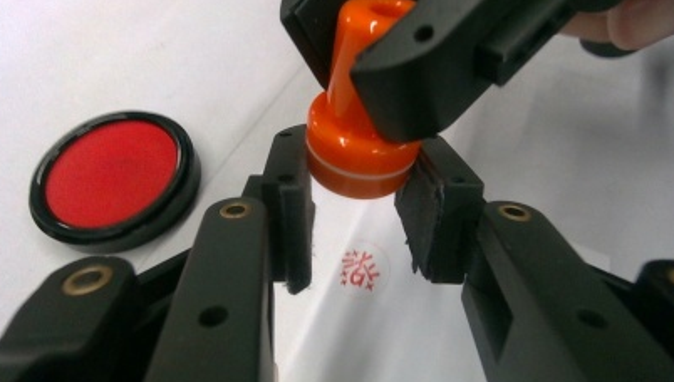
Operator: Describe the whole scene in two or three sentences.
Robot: A glossy orange stamp is held between black gripper parts over a white surface, where a small red mark has been printed. An open red ink pad with a black rim lies to the left. Part of a person's hand is visible in the top right corner.
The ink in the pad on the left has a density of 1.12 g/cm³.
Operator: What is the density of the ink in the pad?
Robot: The ink's density is 1.12 g/cm³.
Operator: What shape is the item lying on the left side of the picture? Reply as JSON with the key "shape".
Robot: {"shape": "round"}
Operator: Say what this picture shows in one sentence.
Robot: Black gripper jaws hold a shiny orange stamp above a white surface with a small red printed mark, next to a red ink pad in a black case.
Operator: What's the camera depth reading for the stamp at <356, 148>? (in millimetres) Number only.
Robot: 80
